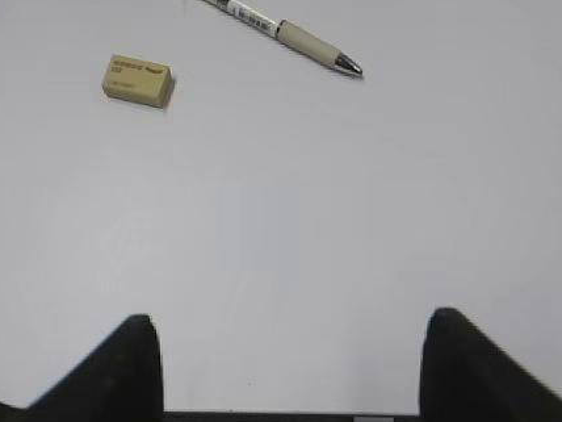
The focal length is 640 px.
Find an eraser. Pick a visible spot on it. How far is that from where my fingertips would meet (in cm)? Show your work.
Where the fingertips would meet: at (295, 360), depth ~ 12.1 cm
Eraser: at (131, 79), depth ~ 34.9 cm
Forward = object depth - fingertip depth = 34.9 - 12.1 = 22.8 cm
Right of the fingertips ~ -9.1 cm
Down from the fingertips ~ -10.4 cm
Total distance = sqrt(forward**2 + right**2 + down**2) = sqrt(22.8**2 + (-9.1)**2 + (-10.4)**2) = 26.7 cm
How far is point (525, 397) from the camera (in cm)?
8.8
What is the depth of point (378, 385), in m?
0.308
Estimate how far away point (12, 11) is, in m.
0.374
